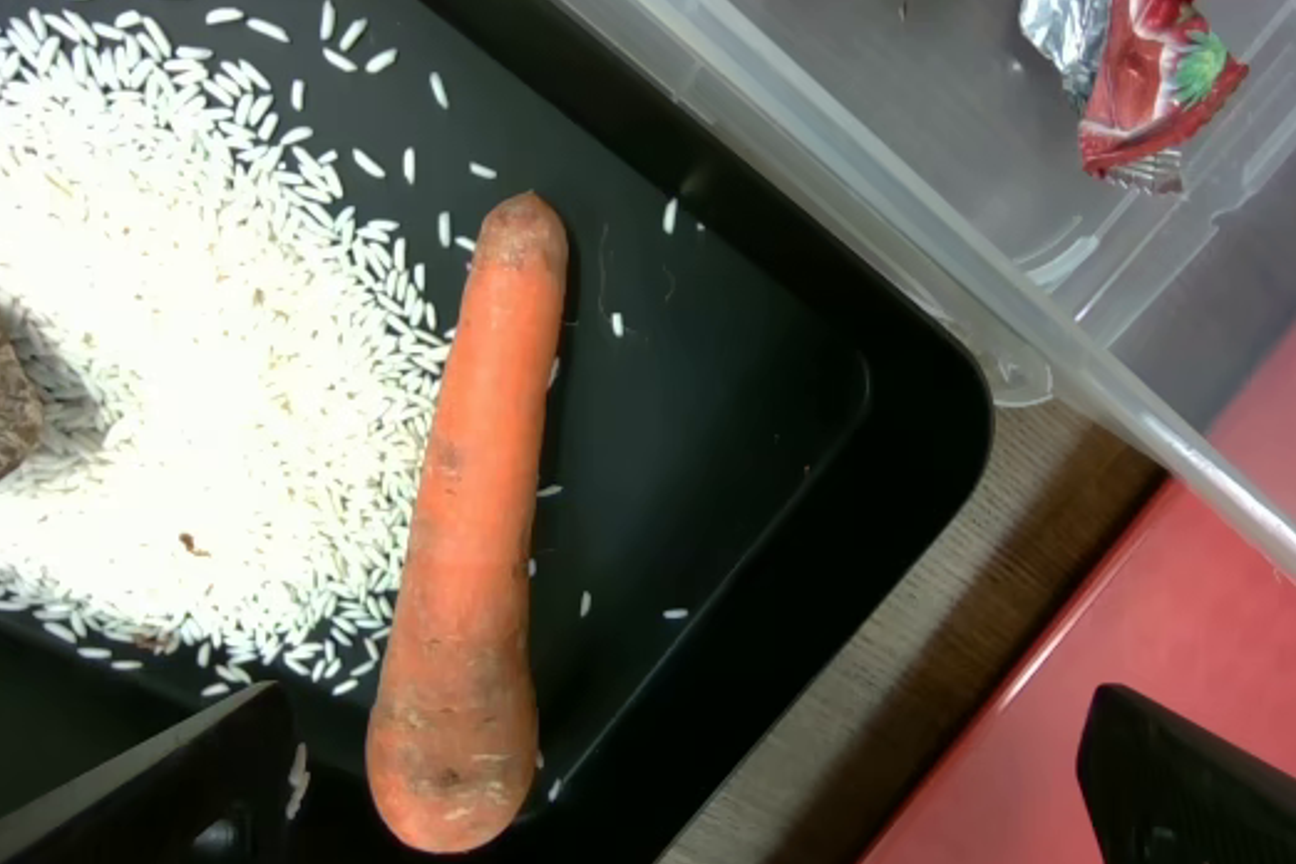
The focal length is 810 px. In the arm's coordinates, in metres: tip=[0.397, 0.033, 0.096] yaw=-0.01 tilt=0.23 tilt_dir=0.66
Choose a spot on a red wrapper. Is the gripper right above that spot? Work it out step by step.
Red wrapper: at (1173, 75)
Going straight down, the gripper lands at: (616, 448)
Offset right in the picture ≈ 0.108 m
Offset up in the picture ≈ 0.082 m
Picture right, in the arm's axes = (cos(yaw), sin(yaw)) = (cos(-0.01), sin(-0.01)) = (1.000, -0.010)
Picture up, in the arm's axes = (-sin(yaw), cos(yaw)) = (0.010, 1.000)
Move = offset right * picture right + offset up * picture up = 0.108 * (1.000, -0.010) + 0.082 * (0.010, 1.000) = (0.109, 0.081) m
Goal = tip + move = (0.397, 0.033) + (0.109, 0.081) = (0.506, 0.114) m
Length of the move = sqrt(0.109^2 + 0.081^2) = 0.136 m
Lined up (within 0.02 m)? 0.136 >= 0.02, so no
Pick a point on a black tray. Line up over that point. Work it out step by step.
Black tray: at (770, 430)
Going straight down, the gripper lands at: (616, 448)
Offset right in the picture ≈ 0.037 m
Offset up in the picture ≈ 0.002 m
Picture right, in the arm's axes = (cos(yaw), sin(yaw)) = (cos(-0.01), sin(-0.01)) = (1.000, -0.010)
Picture up, in the arm's axes = (-sin(yaw), cos(yaw)) = (0.010, 1.000)
Move = offset right * picture right + offset up * picture up = 0.037 * (1.000, -0.010) + 0.002 * (0.010, 1.000) = (0.037, 0.002) m
Goal = tip + move = (0.397, 0.033) + (0.037, 0.002) = (0.434, 0.035) m
Length of the move = sqrt(0.037^2 + 0.002^2) = 0.037 m
Already lined up (within 0.02 m)? 0.037 >= 0.02, so no
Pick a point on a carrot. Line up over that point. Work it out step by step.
Carrot: at (450, 751)
Going straight down, the gripper lands at: (616, 448)
Offset right in the picture ≈ -0.039 m
Offset up in the picture ≈ -0.054 m
Picture right, in the arm's axes = (cos(yaw), sin(yaw)) = (cos(-0.01), sin(-0.01)) = (1.000, -0.010)
Picture up, in the arm's axes = (-sin(yaw), cos(yaw)) = (0.010, 1.000)
Move = offset right * picture right + offset up * picture up = -0.039 * (1.000, -0.010) + (-0.054) * (0.010, 1.000) = (-0.040, -0.054) m
Goal = tip + move = (0.397, 0.033) + (-0.040, -0.054) = (0.357, -0.021) m
Length of the move = sqrt((-0.040)^2 + (-0.054)^2) = 0.067 m
Already lined up (within 0.02 m)? 0.067 >= 0.02, so no
